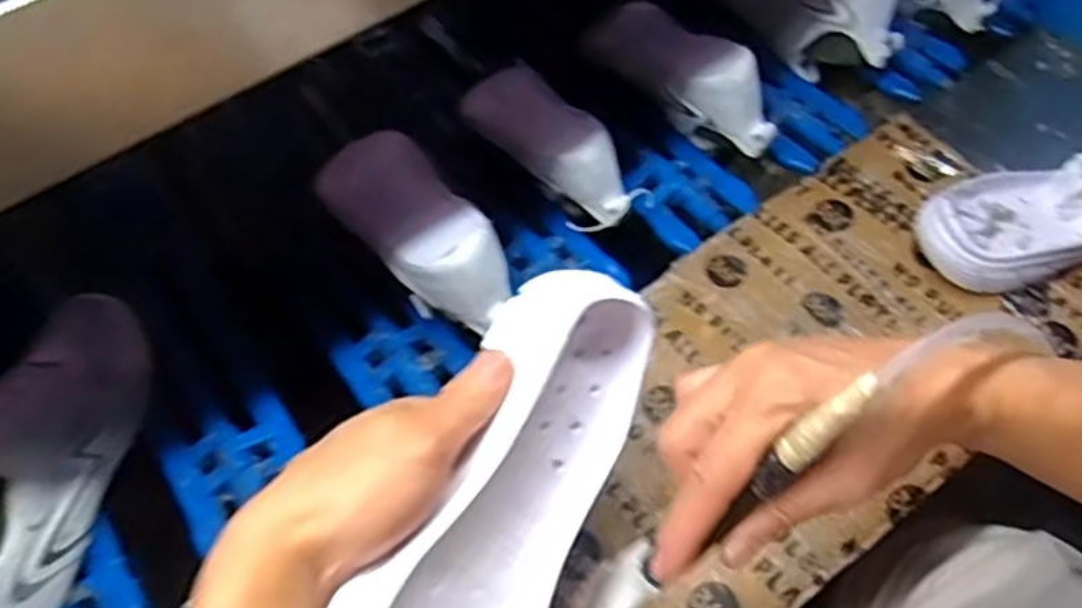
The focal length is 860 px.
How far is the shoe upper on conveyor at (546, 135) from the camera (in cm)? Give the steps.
Edges: (478, 82), (631, 208)
True span ≈ 17.1 cm
Apparent span = √((631 - 478)² + (208 - 82)²) = 198 px
Distance from the camera = focal length × true span / apparent span = 860 × 17.1 / 198 = 74.3 cm
